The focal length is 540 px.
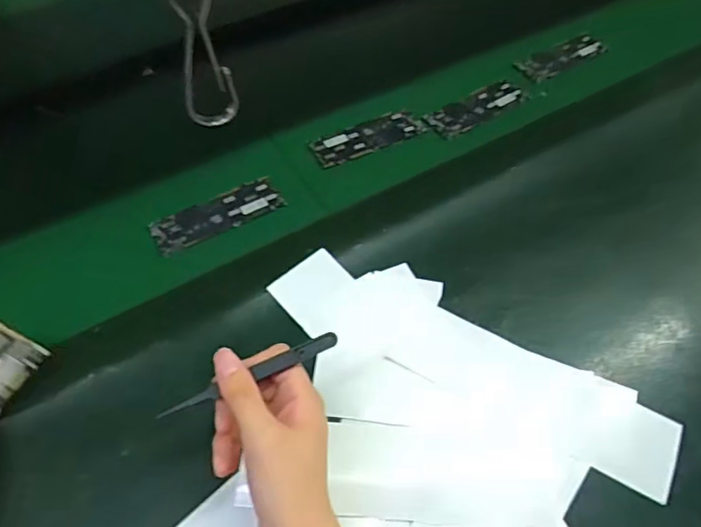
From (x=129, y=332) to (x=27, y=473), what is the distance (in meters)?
0.117

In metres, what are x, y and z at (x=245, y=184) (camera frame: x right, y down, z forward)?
(-0.103, -0.077, 0.526)

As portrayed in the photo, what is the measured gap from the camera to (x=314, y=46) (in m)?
0.896

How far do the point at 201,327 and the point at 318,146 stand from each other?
0.229m

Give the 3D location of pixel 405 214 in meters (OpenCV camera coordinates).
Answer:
(0.053, -0.047, 0.512)

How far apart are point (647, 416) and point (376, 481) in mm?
206

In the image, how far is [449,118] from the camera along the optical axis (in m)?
0.584

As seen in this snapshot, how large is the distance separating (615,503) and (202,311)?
1.106ft

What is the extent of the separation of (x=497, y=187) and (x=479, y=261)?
0.299 feet

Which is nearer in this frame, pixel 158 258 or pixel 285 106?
pixel 158 258

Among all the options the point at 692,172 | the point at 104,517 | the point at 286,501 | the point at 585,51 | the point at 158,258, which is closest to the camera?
the point at 286,501

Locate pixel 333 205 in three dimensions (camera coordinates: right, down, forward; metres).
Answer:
(-0.016, -0.055, 0.512)

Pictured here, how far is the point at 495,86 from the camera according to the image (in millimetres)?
607

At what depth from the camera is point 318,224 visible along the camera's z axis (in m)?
0.495

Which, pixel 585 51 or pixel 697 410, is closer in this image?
pixel 697 410

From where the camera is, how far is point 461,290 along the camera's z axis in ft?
1.516

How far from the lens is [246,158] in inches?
21.51

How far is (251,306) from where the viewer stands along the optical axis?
0.445m

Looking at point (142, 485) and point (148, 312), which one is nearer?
point (142, 485)

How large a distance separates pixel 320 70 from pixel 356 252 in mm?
547

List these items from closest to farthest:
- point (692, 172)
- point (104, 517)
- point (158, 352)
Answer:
1. point (104, 517)
2. point (158, 352)
3. point (692, 172)

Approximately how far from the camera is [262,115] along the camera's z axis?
965 mm

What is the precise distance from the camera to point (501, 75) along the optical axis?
62.7cm
